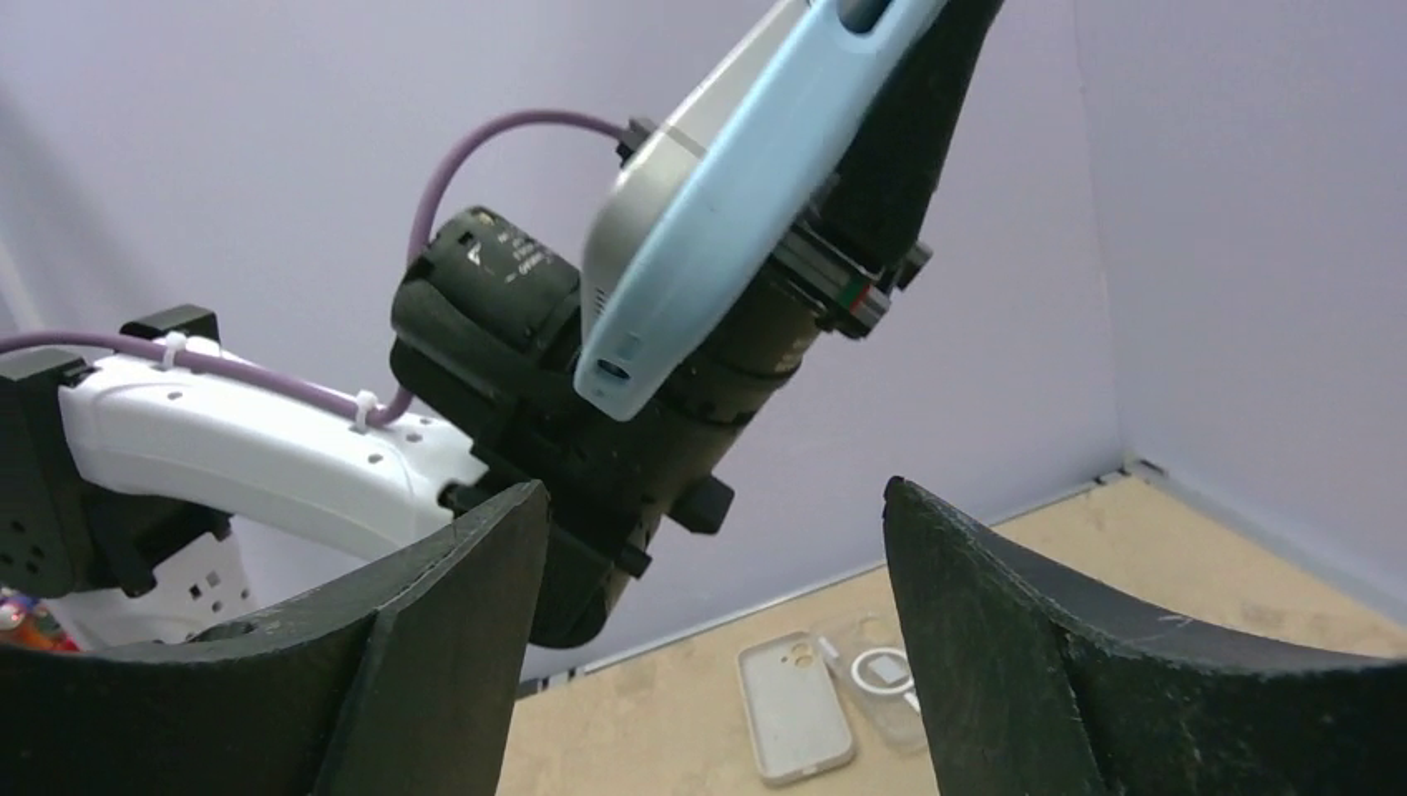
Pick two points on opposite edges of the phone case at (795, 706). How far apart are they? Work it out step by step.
Physical size ≈ 7.6 cm
Opposite edges: (749, 722), (836, 693)
Apparent size = sqrt((836 - 749)^2 + (722 - 693)^2) = 92 px
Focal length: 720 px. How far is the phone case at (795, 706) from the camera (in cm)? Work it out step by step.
Depth = focal length * physical size / apparent size = 720 * 7.6 / 92 = 59.5 cm
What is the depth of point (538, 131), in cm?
62.6
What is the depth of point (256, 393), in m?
0.30
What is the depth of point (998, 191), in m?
0.70
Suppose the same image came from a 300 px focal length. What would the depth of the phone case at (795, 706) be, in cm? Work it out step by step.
Depth = focal length * physical size / apparent size = 300 * 7.6 / 92 = 24.8 cm
